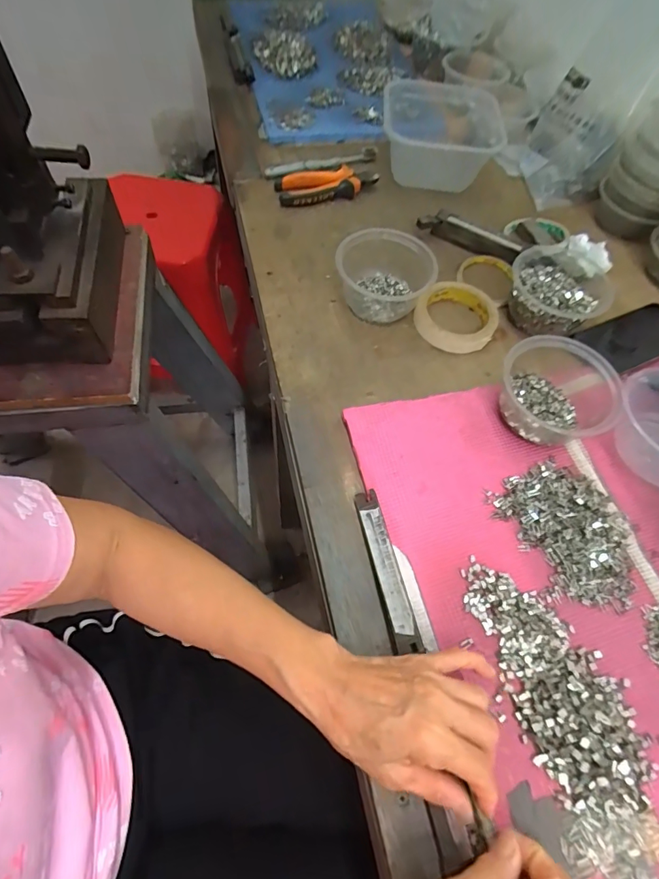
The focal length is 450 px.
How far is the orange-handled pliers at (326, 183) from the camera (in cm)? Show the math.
Opposite edges: (276, 191), (379, 176)
Real span parallel to the image plane ≈ 14.9 cm
Apparent span = √((379 - 276)² + (191 - 176)²) = 104 px
Distance from the camera = focal length · real span / apparent span = 450 · 14.9 / 104 = 64.5 cm
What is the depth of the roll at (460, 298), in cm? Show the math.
Opposite edges: (413, 319), (499, 319)
Real span parallel to the image plane ≈ 10.4 cm
Apparent span = 499 - 413 = 86 px
Distance from the camera = focal length · real span / apparent span = 450 · 10.4 / 86 = 54.4 cm
